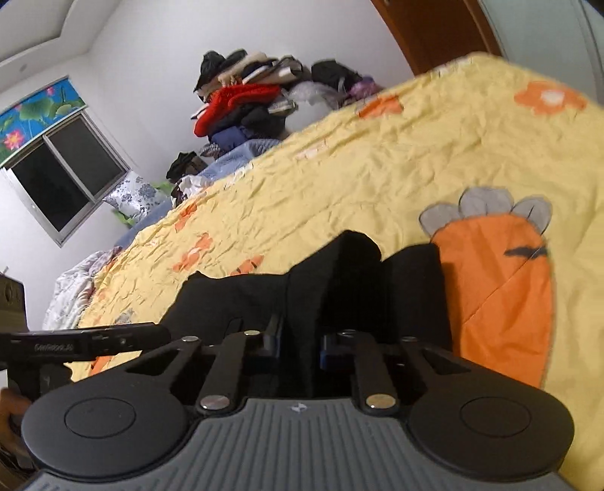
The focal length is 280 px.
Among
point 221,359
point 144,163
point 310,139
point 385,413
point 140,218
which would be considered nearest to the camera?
point 385,413

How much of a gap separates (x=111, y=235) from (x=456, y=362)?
2.76 m

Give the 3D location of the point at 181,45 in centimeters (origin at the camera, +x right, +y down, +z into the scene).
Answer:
(-111.3, -195.5, 194.4)

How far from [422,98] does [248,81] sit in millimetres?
1776

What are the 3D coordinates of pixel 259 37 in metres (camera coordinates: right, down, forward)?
(-0.340, -1.830, 1.862)

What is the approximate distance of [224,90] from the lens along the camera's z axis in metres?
1.64

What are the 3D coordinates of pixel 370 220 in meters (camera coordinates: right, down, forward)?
(0.063, -0.029, 0.243)

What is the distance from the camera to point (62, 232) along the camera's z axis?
5.925ft

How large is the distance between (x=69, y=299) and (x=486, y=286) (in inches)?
59.36

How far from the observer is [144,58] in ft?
6.70

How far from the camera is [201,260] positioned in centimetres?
43.0

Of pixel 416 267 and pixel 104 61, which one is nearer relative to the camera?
pixel 416 267

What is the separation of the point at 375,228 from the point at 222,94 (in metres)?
1.84

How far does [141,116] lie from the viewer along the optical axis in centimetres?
252.5

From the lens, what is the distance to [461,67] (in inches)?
14.89

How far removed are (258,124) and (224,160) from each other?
0.78 metres

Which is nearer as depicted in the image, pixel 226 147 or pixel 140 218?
pixel 226 147

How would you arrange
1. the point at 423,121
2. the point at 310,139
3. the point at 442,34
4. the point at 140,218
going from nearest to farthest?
the point at 423,121
the point at 310,139
the point at 442,34
the point at 140,218

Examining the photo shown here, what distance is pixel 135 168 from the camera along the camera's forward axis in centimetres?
253.5

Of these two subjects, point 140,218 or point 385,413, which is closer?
point 385,413

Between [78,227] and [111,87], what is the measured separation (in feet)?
5.68

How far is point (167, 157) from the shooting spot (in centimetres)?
288.4

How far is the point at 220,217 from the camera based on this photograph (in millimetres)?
529
